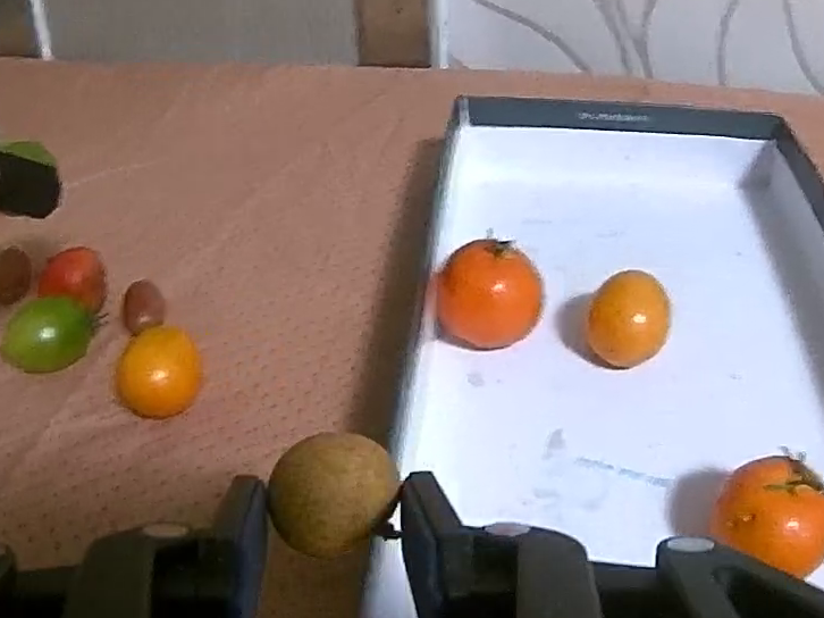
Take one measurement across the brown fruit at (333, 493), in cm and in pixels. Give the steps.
True size ≈ 2.1 cm
Opposite edges: (312, 437), (354, 547)
Size in pixels = √((354 − 312)² + (547 − 437)²) = 118 px
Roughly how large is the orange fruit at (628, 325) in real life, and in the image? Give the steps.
True size ≈ 3.5 cm
Opposite edges: (628, 270), (628, 367)
Size in pixels = 367 − 270 = 97 px
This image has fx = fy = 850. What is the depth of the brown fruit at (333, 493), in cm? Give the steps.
Depth = focal length × true size / size in pixels = 850 × 2.1 / 118 = 15.1 cm
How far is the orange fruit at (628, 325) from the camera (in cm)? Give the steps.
Depth = focal length × true size / size in pixels = 850 × 3.5 / 97 = 30.7 cm
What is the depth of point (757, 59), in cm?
59.9
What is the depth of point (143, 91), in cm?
57.0
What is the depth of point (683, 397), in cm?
28.4
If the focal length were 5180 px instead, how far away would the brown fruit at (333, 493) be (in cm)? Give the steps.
Depth = focal length × true size / size in pixels = 5180 × 2.1 / 118 = 92.2 cm
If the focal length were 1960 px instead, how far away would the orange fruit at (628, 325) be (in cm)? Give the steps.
Depth = focal length × true size / size in pixels = 1960 × 3.5 / 97 = 70.7 cm
